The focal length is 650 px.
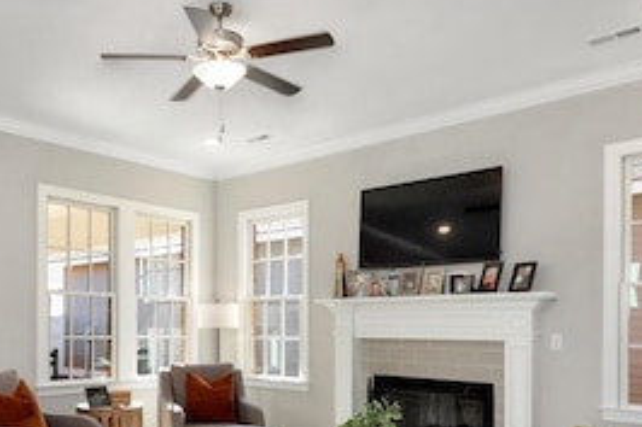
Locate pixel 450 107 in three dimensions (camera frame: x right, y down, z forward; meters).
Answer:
(0.89, -0.73, 5.24)

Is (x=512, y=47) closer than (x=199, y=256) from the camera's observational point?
Yes

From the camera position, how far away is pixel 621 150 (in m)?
4.62

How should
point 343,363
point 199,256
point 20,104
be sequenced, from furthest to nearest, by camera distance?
point 199,256 → point 343,363 → point 20,104

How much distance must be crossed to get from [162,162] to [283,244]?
4.59 ft

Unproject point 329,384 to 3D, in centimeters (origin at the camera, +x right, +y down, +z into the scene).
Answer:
(5, 154, 571)

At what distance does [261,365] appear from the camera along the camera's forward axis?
20.5 feet

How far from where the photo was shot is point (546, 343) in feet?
15.3

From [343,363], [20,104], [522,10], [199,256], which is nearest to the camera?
[522,10]

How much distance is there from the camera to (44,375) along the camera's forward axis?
4.89m

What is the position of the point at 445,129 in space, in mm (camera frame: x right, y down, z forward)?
(889, -597, 5389)

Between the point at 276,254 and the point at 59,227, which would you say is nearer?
the point at 59,227

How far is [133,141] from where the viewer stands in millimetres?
5628

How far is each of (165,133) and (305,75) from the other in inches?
63.4

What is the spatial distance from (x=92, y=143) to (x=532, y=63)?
11.2ft

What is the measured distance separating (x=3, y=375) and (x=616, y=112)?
4334 mm

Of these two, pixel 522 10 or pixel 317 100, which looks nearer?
pixel 522 10

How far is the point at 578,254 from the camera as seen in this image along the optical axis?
15.3 feet

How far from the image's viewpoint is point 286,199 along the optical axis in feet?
20.5

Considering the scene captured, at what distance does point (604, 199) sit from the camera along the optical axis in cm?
462

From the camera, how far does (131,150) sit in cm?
586

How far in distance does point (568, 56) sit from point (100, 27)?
9.09 feet

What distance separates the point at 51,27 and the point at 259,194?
10.3 feet
